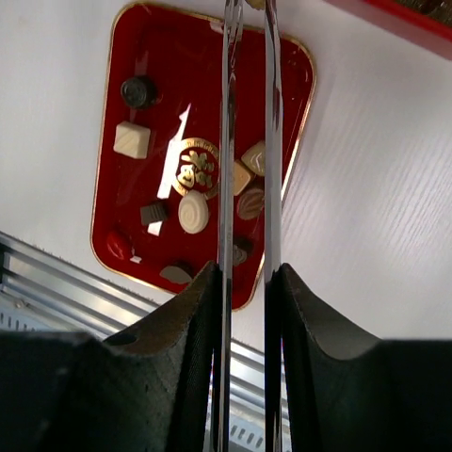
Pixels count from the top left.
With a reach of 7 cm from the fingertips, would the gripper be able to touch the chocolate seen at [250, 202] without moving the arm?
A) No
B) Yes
A)

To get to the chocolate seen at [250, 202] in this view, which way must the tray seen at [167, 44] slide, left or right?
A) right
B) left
A)

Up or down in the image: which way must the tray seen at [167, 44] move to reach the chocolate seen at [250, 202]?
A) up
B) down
B)

